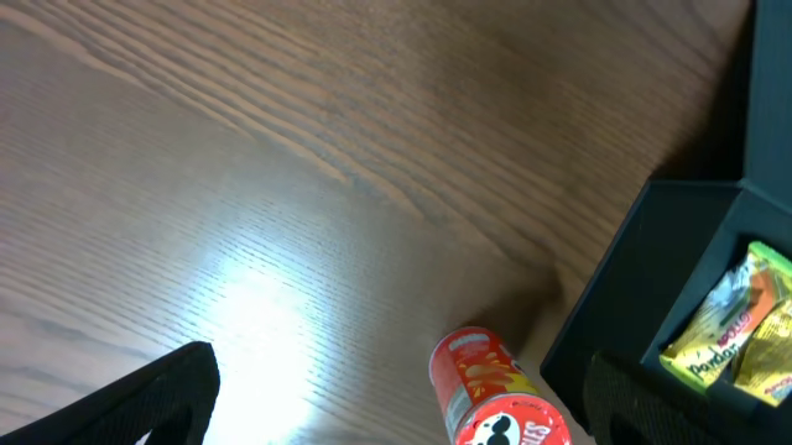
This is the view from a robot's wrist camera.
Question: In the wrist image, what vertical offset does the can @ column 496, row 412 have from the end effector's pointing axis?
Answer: Offset is 126 millimetres down.

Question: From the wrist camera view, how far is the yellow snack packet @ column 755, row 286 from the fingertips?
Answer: Distance is 345 millimetres.

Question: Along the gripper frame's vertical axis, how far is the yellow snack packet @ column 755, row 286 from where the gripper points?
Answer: Move 105 millimetres down.

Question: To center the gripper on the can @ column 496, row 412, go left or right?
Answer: Going by the photo, right.

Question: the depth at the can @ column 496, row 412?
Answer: Looks like 229 millimetres.

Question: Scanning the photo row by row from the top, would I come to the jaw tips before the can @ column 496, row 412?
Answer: Yes.

